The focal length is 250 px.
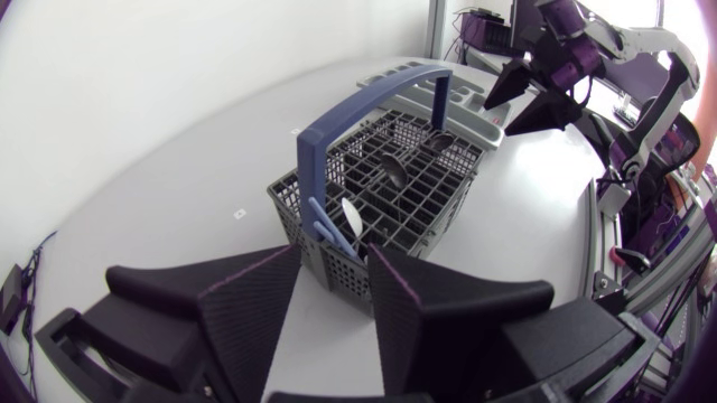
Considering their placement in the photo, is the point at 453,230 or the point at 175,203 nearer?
the point at 453,230

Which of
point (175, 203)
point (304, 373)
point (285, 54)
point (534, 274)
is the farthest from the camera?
point (285, 54)

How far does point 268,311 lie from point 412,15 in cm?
143.1

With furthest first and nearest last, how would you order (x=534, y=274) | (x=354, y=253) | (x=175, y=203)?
(x=175, y=203) → (x=534, y=274) → (x=354, y=253)

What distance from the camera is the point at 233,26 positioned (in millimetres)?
536

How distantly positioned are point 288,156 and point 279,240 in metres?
0.186

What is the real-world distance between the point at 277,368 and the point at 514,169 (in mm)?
523

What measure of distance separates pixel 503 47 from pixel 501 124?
100.7 centimetres

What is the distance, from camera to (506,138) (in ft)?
1.696

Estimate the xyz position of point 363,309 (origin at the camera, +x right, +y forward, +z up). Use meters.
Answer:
(0.017, 0.256, -0.141)

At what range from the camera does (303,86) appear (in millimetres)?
716

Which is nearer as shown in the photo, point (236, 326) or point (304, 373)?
point (236, 326)

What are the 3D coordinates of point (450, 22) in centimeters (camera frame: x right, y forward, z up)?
(65.7, 129.3, 101.9)

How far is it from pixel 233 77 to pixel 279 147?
0.322 metres

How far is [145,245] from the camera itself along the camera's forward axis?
1.033 feet

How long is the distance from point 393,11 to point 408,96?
70.0cm

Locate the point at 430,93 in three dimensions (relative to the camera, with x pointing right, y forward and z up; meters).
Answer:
(0.196, 0.555, 0.211)

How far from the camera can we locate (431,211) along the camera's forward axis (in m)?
0.227

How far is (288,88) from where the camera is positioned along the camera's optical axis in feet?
2.318

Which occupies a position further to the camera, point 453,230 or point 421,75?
point 453,230

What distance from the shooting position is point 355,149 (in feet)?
0.923

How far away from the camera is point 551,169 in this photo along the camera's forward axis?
43.5cm

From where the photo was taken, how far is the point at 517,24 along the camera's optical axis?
87.0cm
